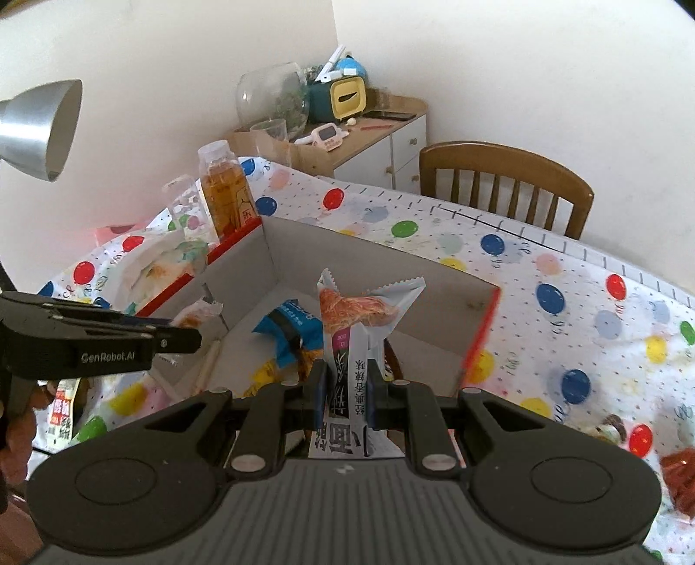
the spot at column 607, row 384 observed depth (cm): 25.5
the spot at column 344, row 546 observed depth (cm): 3.6
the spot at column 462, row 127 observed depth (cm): 96.1
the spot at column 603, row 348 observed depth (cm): 28.7
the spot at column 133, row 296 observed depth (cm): 32.8
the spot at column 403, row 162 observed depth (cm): 93.7
